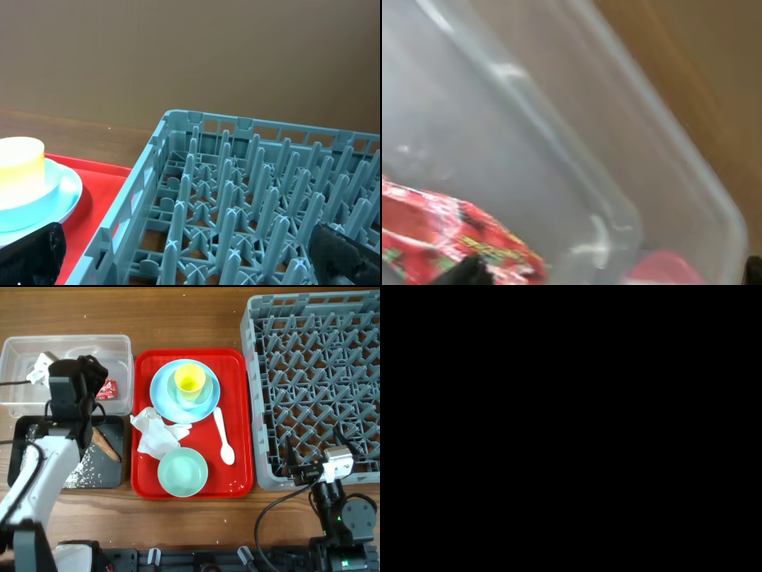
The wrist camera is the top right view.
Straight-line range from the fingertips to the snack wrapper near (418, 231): 150 mm.
